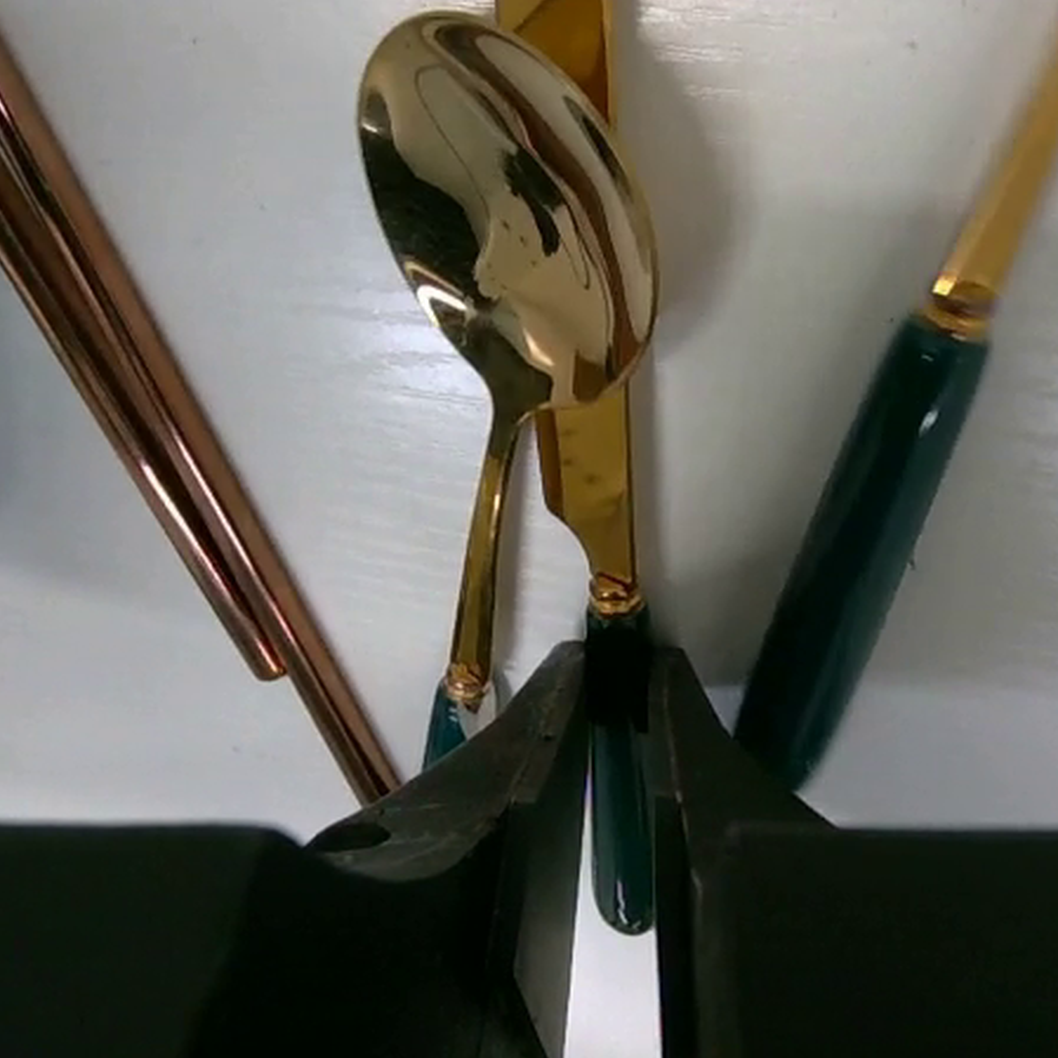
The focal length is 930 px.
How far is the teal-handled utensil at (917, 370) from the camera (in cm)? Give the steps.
True span ≈ 1.1 cm
Edges: (884, 357), (973, 393)
Span in pixels = √((973 − 884)² + (393 − 357)²) = 96 px
Depth = focal length × true span / span in pixels = 930 × 1.1 / 96 = 10.7 cm
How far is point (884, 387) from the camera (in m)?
0.110
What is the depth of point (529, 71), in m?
0.092
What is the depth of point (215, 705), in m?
0.182
